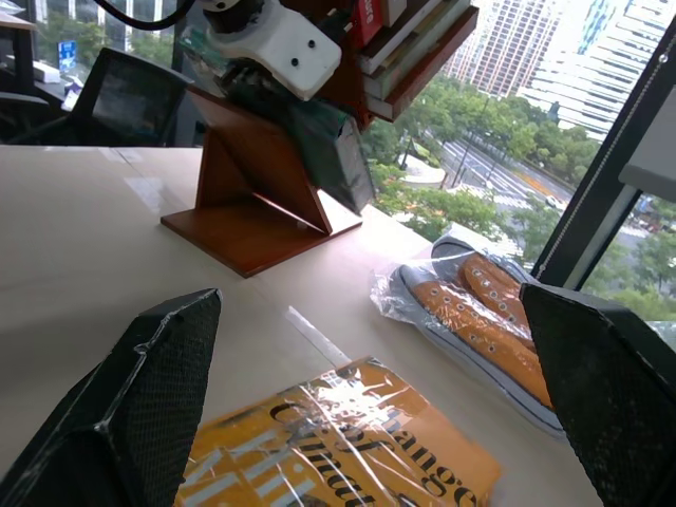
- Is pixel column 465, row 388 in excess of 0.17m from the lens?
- Yes.
